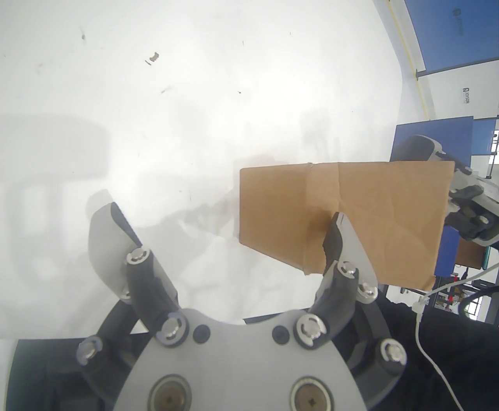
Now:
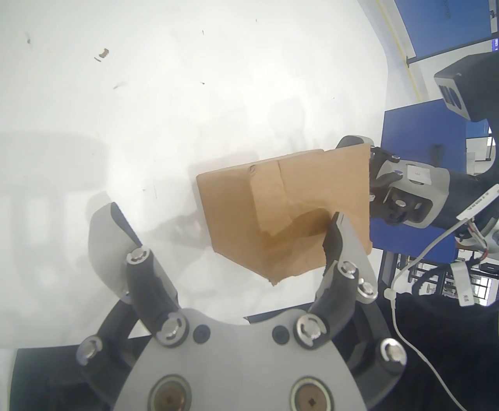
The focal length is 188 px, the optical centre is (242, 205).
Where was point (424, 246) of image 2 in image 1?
hidden
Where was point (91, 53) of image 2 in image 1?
[142, 55]
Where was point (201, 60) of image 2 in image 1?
[240, 69]
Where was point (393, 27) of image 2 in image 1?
[405, 39]
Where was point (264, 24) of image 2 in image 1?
[297, 38]
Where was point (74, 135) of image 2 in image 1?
[123, 135]
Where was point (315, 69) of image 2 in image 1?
[338, 82]
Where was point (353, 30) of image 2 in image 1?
[374, 46]
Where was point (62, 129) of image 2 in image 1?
[113, 128]
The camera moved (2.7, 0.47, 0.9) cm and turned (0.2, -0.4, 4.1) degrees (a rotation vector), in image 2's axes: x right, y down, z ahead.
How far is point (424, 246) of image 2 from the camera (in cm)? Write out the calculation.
In image 1: hidden, so can't triangulate
Depth by eye: about 40.3 cm
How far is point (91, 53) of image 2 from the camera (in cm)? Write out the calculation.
In image 1: (142, 55)
Lens distortion: too large to triangulate
Depth by eye: about 11.8 cm
